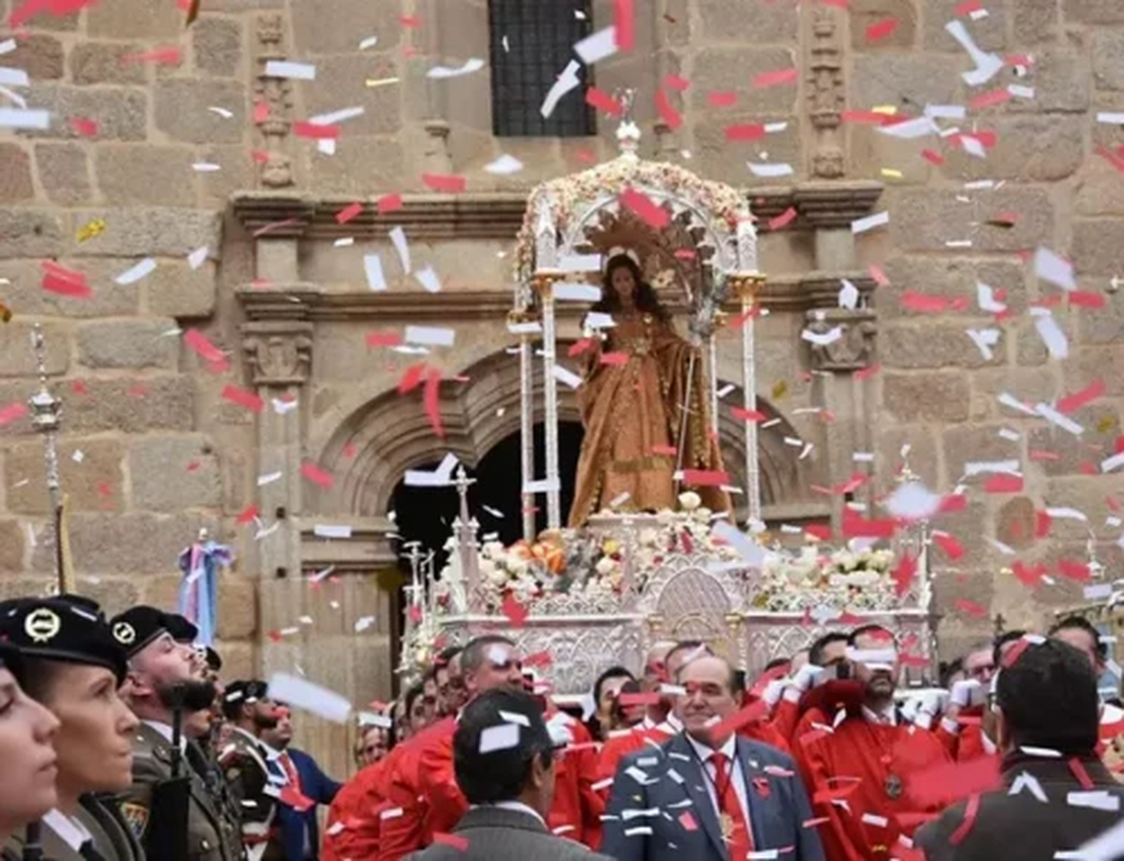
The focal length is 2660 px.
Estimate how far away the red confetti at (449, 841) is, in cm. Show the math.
Edge pixels: (436, 838), (468, 849)
Real size ≈ 6.8 cm
Size in the image = √((468 - 436)² + (849 - 838)²) = 34 px
Distance = focal length × real size / size in the image = 2660 × 6.8 / 34 = 532.0 cm
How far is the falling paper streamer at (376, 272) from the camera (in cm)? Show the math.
Edge pixels: (370, 253), (379, 291)
Real size ≈ 23.9 cm
Size in the image = √((379 - 370)² + (291 - 253)²) = 39 px
Distance = focal length × real size / size in the image = 2660 × 23.9 / 39 = 1630.1 cm
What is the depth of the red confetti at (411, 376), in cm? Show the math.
Edge pixels: (420, 362), (403, 394)
Real size ≈ 22.1 cm
Size in the image = √((420 - 403)² + (394 - 362)²) = 36 px
Distance = focal length × real size / size in the image = 2660 × 22.1 / 36 = 1632.9 cm
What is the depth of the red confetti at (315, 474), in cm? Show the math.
Edge pixels: (301, 466), (333, 483)
Real size ≈ 21.8 cm
Size in the image = √((333 - 301)² + (483 - 466)²) = 36 px
Distance = focal length × real size / size in the image = 2660 × 21.8 / 36 = 1610.8 cm
